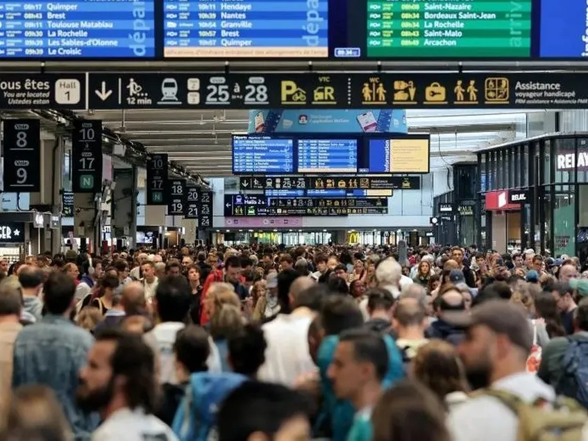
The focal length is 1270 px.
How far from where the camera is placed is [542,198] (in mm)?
39658

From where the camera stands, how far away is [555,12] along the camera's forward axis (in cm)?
1413

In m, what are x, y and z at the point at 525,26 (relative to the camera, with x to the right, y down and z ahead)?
(2.58, -2.17, 14.10)

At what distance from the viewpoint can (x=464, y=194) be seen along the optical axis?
189 ft

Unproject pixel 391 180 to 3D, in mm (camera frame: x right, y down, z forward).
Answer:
(2772, -1121, 35910)

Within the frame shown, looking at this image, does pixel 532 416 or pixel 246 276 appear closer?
pixel 532 416

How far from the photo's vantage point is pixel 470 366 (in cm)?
485

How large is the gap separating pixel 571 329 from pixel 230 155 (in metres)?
37.8

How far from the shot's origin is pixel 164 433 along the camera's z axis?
15.2 feet

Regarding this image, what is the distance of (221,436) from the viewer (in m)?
3.64

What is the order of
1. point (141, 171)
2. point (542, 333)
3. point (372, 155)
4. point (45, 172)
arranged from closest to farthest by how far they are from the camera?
point (542, 333)
point (372, 155)
point (45, 172)
point (141, 171)

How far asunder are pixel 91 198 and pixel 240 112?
6.77 meters

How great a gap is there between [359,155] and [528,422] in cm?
2450

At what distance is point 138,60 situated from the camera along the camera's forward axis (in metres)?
14.1

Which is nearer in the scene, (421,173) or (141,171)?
(421,173)

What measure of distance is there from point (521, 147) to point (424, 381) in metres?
37.8

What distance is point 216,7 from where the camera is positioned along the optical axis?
14.0 m

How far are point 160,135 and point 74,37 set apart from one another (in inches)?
986

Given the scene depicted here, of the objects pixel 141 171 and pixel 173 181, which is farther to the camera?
pixel 141 171

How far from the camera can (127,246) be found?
144ft

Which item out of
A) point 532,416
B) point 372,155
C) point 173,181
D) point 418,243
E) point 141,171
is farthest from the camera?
point 418,243

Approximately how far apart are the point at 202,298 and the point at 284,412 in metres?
9.29

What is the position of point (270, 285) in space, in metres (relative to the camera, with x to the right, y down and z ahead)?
(-0.23, 0.63, 12.30)
